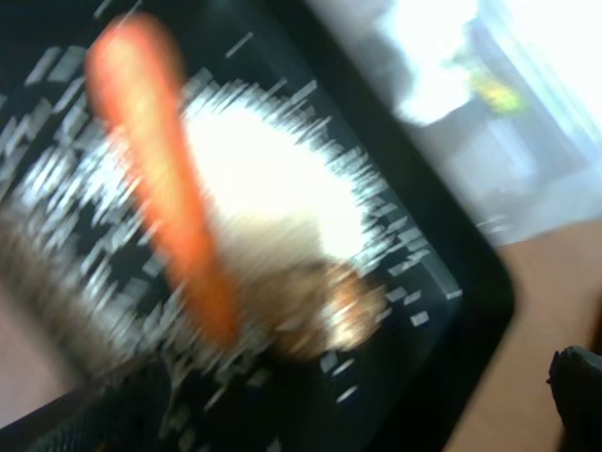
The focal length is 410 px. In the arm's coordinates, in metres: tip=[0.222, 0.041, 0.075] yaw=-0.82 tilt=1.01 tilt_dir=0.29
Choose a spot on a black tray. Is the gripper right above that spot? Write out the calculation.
Black tray: pixel (415, 371)
Going straight down, the gripper lands at: (228, 381)
Error right in the image: about 0.098 m
Error up in the image: about 0.008 m
Image right, in the arm's axes = (cos(yaw), sin(yaw)) = (cos(-0.82), sin(-0.82)) = (0.682, -0.731)
Image up, in the arm's axes = (-sin(yaw), cos(yaw)) = (0.731, 0.682)
Move = error right * image right + error up * image up = 0.098 * (0.682, -0.731) + 0.008 * (0.731, 0.682) = (0.073, -0.066) m
New position = tip + move = (0.222, 0.041) + (0.073, -0.066) = (0.295, -0.025) m
Length of the move = sqrt(0.073^2 + (-0.066)^2) = 0.098 m
Lined up (within 0.02 m)? 0.098 >= 0.02, so no
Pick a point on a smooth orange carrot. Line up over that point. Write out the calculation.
Smooth orange carrot: pixel (131, 60)
Going straight down, the gripper lands at: (228, 381)
Error right in the image: about -0.063 m
Error up in the image: about 0.115 m
Image right, in the arm's axes = (cos(yaw), sin(yaw)) = (cos(-0.82), sin(-0.82)) = (0.682, -0.731)
Image up, in the arm's axes = (-sin(yaw), cos(yaw)) = (0.731, 0.682)
Move = error right * image right + error up * image up = -0.063 * (0.682, -0.731) + 0.115 * (0.731, 0.682) = (0.041, 0.124) m
New position = tip + move = (0.222, 0.041) + (0.041, 0.124) = (0.263, 0.165) m
Length of the move = sqrt(0.041^2 + 0.124^2) = 0.131 m
Lined up before moving (within 0.02 m)? 0.131 >= 0.02, so no
